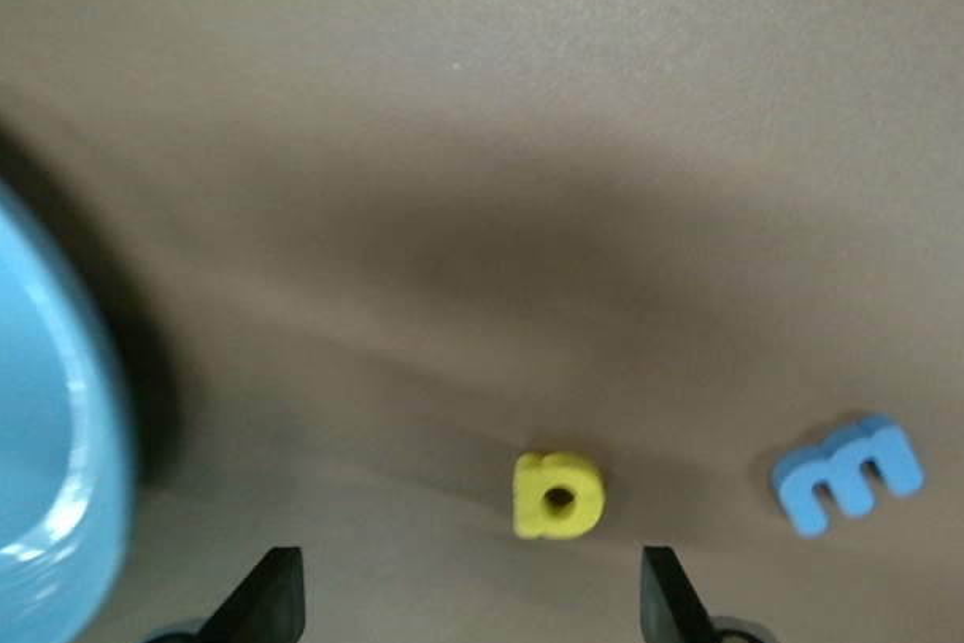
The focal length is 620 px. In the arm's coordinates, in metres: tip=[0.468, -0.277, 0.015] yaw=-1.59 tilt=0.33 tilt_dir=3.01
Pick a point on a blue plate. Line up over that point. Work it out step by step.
Blue plate: pixel (67, 565)
Going straight down, the gripper lands at: (479, 513)
Gap right in the image ≈ -0.113 m
Gap up in the image ≈ -0.002 m
Image right, in the arm's axes = (cos(yaw), sin(yaw)) = (cos(-1.59), sin(-1.59)) = (-0.019, -1.000)
Image up, in the arm's axes = (-sin(yaw), cos(yaw)) = (1.000, -0.019)
Move = gap right * image right + gap up * image up = -0.113 * (-0.019, -1.000) + (-0.002) * (1.000, -0.019) = (0.000, 0.113) m
Target = tip + move = (0.468, -0.277) + (0.000, 0.113) = (0.468, -0.164) m
Length of the move = sqrt(0.000^2 + 0.113^2) = 0.113 m
Lined up already (within 0.02 m)? 0.113 >= 0.02, so no
